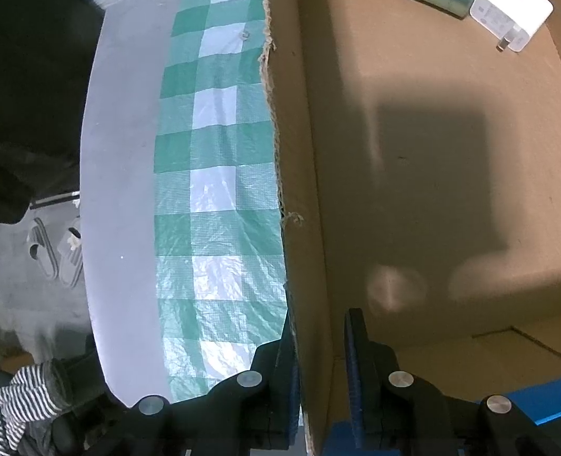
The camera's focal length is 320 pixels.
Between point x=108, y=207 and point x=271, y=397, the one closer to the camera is point x=271, y=397.
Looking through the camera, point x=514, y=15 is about 147 mm away.
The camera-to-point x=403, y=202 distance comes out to 188 mm.
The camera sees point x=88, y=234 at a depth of 235 mm.
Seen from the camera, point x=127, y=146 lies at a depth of 230 mm.
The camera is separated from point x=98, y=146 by 236 mm.
